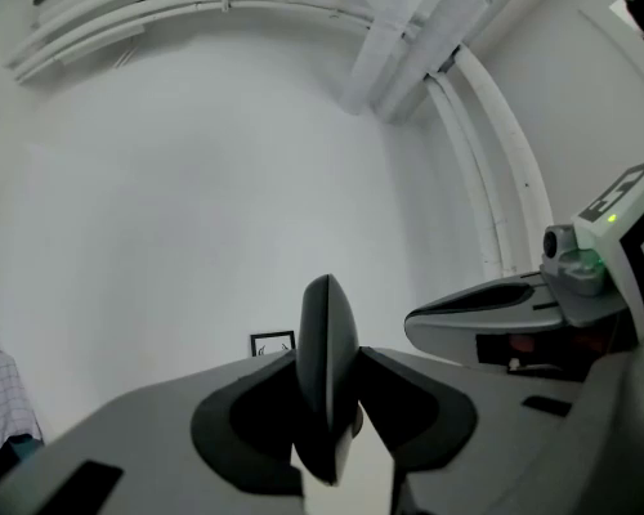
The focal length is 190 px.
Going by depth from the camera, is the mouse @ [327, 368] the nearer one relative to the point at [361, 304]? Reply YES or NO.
YES
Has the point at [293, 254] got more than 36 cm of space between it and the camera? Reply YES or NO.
YES
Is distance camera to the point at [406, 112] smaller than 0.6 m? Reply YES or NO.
NO
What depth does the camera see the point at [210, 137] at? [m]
Roughly 0.682 m from the viewpoint.
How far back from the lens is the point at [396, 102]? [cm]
The camera is 78.5 cm from the point at [396, 102].
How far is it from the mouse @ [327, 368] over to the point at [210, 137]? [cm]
They're about 95.5 cm apart.
